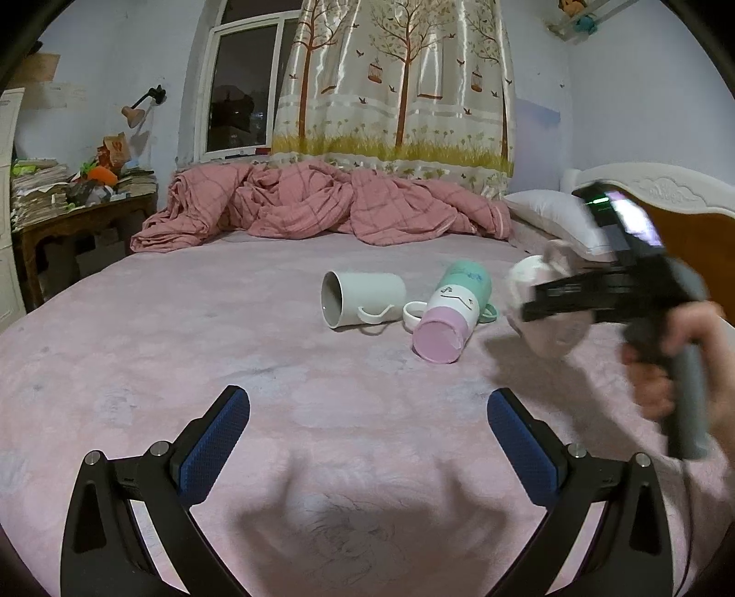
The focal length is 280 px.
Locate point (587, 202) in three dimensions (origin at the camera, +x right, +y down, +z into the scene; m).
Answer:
(0.179, -0.084, 0.164)

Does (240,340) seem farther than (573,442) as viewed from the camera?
Yes

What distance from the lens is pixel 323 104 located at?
42.74 inches

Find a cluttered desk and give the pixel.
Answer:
(69, 207)

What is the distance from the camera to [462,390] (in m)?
0.29

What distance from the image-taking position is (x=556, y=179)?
1.26 metres

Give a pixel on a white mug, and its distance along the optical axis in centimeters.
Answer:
(363,299), 38.6 centimeters

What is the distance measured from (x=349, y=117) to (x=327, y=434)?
132.8cm

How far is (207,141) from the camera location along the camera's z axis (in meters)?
1.31

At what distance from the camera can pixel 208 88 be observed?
114.5 cm

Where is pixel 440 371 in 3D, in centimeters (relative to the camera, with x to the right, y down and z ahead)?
(8.9, 7.7, 32.4)

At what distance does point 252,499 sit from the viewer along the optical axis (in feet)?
0.50

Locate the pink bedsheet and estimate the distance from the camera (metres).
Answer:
[230,368], 0.297 metres

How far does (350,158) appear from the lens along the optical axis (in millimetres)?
1215

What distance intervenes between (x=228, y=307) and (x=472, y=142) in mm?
1273

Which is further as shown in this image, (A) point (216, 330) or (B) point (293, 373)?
(A) point (216, 330)

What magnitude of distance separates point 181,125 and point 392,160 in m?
1.25

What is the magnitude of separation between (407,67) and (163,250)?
55.19 inches

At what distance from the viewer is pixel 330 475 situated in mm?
183

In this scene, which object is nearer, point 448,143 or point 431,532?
point 431,532

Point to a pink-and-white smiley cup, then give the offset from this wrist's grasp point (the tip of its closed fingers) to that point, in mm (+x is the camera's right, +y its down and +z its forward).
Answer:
(448, 322), offset (98, -16, 195)

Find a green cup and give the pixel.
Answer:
(469, 276)

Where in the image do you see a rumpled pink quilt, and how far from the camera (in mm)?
(322, 211), 969 mm
